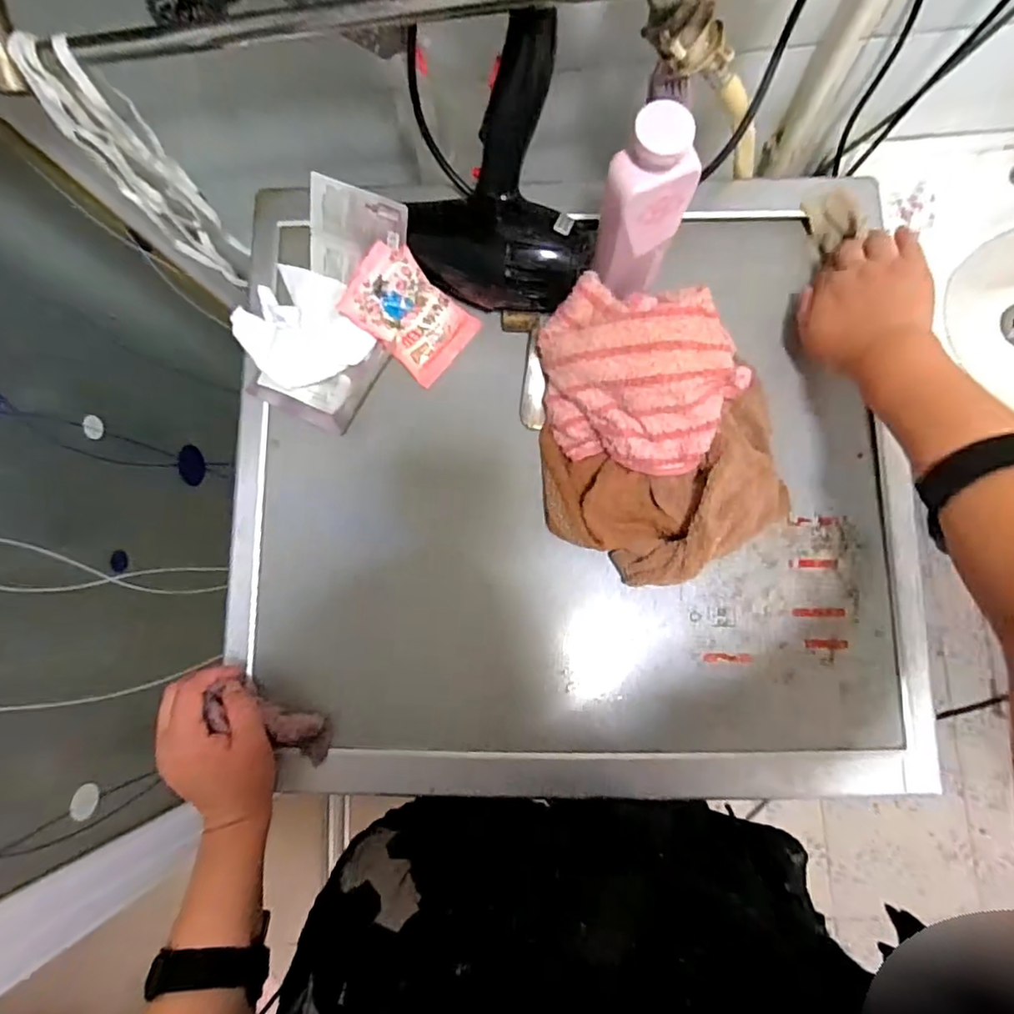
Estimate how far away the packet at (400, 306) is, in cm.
50.1
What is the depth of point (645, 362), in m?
0.419
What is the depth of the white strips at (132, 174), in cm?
47.4
